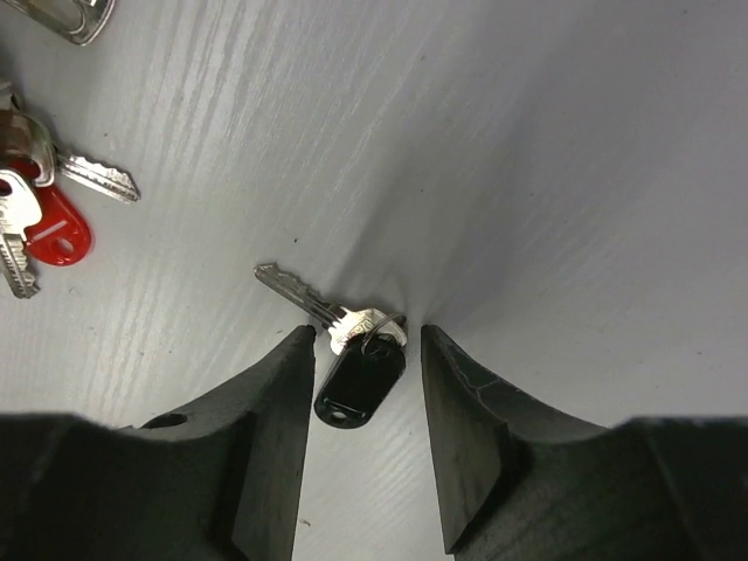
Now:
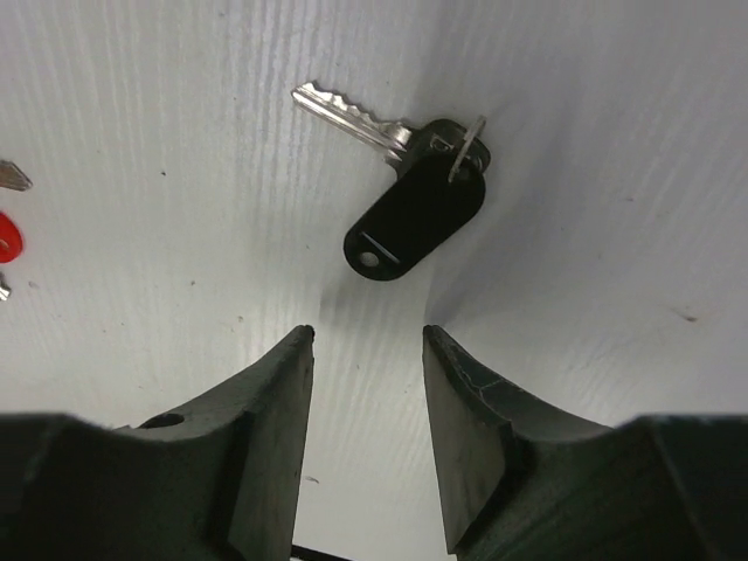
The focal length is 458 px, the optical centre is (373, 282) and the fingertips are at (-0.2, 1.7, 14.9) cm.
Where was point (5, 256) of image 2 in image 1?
[63, 259]
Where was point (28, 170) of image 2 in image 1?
[145, 185]
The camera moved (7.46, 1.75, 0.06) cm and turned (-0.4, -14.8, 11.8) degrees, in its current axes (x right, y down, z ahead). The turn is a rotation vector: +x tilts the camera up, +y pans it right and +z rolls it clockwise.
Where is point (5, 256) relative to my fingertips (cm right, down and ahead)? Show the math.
In image 1: (63, 259)
Lens distortion: small
With the camera's turn undone = (63, 259) rotated by (0.4, 14.8, -11.8) degrees = (213, 304)
Parallax in x = 213 - 5 = 208 px
Pixels from centre = 213 - 373 = -160 px
Depth = (focal length * move right - pixels from centre * move ahead) / parallax = (458 * 7.46 - (-160) * 0.06) / 208 = (3416.68 - (-9.6)) / 208 = 3426.28 / 208 = 16.5 cm
Right of the camera ~ -13.5 cm
Down from the camera ~ -0.9 cm
From the fingertips = (right, down, depth) - fingertips = (-13.5, -0.9, 16.5) - (-0.2, 1.7, 14.9) = (-13.3, -2.6, 1.6) cm
Between the fingers? no
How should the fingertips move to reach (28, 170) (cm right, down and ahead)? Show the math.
In image 1: (145, 185)
Lens distortion: small
With the camera's turn undone = (145, 185) rotated by (0.4, 14.8, -11.8) degrees = (264, 223)
Parallax in x = 264 - 28 = 236 px
Pixels from centre = 264 - 373 = -109 px
Depth = (focal length * move right - pixels from centre * move ahead) / parallax = (458 * 7.46 - (-109) * 0.06) / 236 = (3416.68 - (-6.54)) / 236 = 3423.22 / 236 = 14.5 cm
Right of the camera ~ -11.1 cm
Down from the camera ~ -3.6 cm
From the fingertips = (right, down, depth) - fingertips = (-11.1, -3.6, 14.5) - (-0.2, 1.7, 14.9) = (-10.9, -5.3, -0.4) cm
Between the fingers? no
